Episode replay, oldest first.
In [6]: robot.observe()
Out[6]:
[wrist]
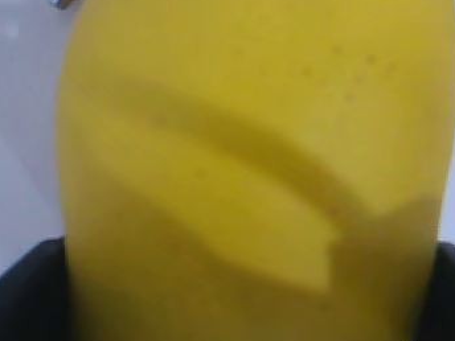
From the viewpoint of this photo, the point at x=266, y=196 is 8.3 cm away.
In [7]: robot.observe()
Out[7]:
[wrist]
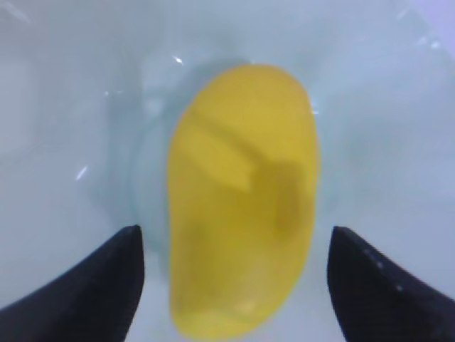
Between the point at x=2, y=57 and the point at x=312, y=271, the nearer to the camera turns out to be the point at x=2, y=57.
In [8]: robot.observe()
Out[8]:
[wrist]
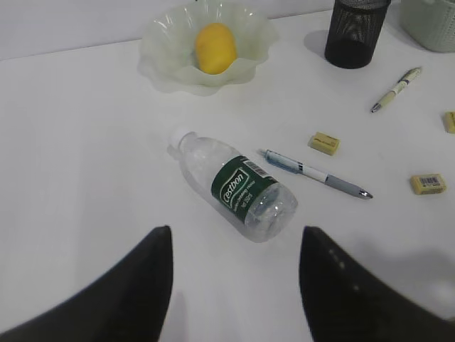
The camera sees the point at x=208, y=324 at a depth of 32.6 cm.
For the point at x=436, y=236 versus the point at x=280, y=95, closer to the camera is the point at x=436, y=236.
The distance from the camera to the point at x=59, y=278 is 35.9 cm.
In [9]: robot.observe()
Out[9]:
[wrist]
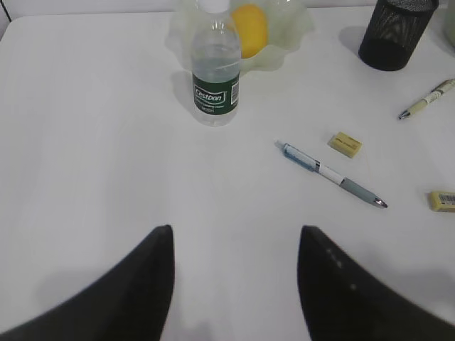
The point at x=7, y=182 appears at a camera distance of 41.0 cm.
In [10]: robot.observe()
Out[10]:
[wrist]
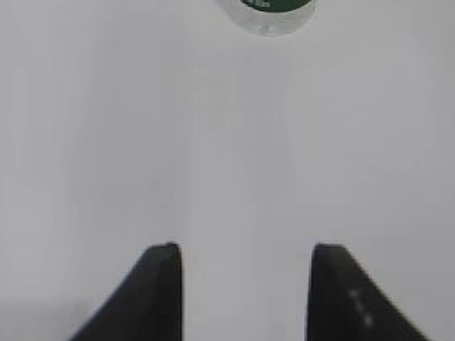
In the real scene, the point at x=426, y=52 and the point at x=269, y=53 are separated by 10.3 cm, point to point.
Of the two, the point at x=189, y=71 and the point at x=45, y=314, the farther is the point at x=189, y=71.
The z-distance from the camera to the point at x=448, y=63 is 44.5 cm.
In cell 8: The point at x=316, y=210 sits 40.2 cm from the camera.
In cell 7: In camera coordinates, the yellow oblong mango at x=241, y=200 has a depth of 13.4 cm.
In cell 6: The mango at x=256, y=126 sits 8.1 cm from the camera.
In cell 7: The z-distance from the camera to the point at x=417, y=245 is 19.6 cm.
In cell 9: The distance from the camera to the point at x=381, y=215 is 39.6 cm.
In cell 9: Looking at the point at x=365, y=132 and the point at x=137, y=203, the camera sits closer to the point at x=137, y=203.
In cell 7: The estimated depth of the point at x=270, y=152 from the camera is 13.7 cm.
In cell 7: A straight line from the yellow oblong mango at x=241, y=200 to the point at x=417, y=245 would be 12.2 cm long.
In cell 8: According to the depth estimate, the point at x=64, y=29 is 60.7 cm from the camera.
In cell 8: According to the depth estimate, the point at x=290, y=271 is 35.7 cm from the camera.
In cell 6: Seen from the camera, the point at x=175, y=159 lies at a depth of 8.3 cm.
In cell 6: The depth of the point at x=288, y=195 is 8.3 cm.
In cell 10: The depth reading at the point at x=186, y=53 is 45.5 cm.
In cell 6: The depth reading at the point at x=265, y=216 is 8.4 cm.
